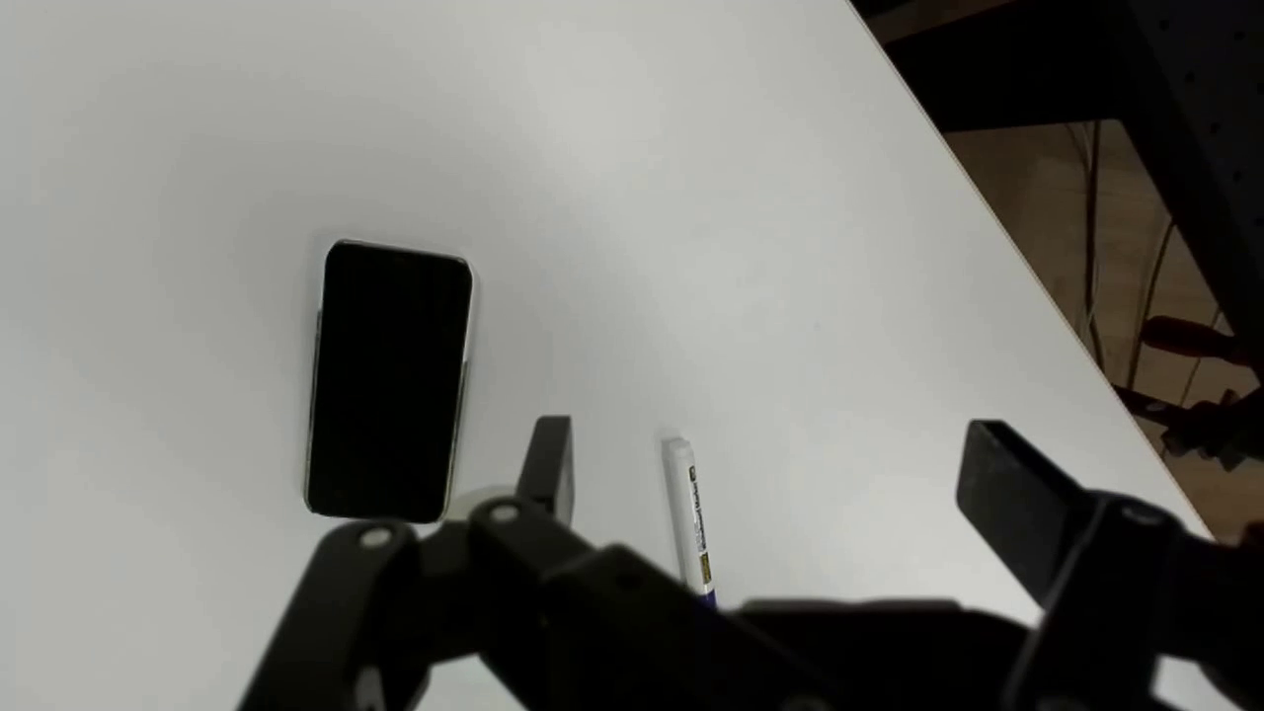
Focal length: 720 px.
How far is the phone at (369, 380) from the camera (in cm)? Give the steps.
True size ≈ 7.5 cm
Endpoints: (313, 375), (463, 389)
Apparent size = √((463 − 313)² + (389 − 375)²) = 151 px
Depth = focal length × true size ÷ apparent size = 720 × 7.5 ÷ 151 = 35.8 cm
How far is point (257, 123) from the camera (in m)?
0.340
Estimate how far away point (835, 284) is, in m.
0.406
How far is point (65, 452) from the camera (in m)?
0.365
